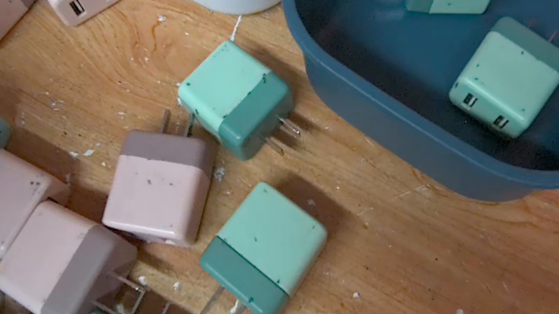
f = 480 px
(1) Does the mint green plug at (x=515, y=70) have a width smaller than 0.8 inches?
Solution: No
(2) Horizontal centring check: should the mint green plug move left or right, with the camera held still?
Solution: left
